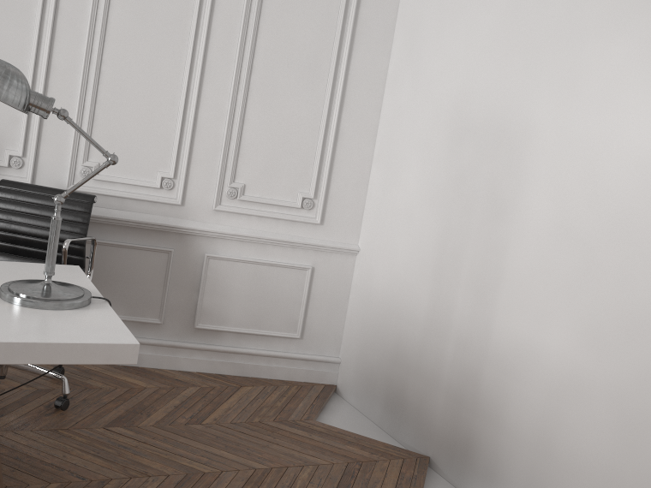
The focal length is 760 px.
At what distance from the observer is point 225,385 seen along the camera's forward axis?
401 centimetres

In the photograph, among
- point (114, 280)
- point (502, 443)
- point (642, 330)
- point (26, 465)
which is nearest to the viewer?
point (642, 330)

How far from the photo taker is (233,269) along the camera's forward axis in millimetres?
4085

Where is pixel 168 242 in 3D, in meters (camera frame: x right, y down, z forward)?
(-0.83, -0.01, 3.99)

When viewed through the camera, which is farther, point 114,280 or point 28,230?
point 114,280

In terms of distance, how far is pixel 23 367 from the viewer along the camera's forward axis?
11.2 feet

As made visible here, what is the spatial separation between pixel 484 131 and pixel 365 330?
131 cm

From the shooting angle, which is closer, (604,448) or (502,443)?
(604,448)

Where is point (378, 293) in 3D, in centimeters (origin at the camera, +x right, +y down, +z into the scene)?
(28, 26, 402)

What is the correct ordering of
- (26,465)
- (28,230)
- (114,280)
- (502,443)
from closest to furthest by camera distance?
(26,465) → (502,443) → (28,230) → (114,280)

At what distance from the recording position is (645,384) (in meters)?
2.59

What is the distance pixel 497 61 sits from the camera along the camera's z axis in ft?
10.9

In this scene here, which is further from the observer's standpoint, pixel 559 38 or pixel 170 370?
pixel 170 370

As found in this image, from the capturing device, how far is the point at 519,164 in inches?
125

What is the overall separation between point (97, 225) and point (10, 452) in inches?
52.4

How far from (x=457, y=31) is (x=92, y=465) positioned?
2.49 m

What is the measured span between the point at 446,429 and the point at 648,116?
1.63 metres

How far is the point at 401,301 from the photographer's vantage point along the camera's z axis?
3832 millimetres

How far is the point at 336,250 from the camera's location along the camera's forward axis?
4.18 m

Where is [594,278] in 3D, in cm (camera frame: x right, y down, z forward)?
(98, 12, 280)

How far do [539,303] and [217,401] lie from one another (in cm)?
165

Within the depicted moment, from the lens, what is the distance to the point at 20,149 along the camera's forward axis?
12.3 ft

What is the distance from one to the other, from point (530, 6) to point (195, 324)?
231 centimetres
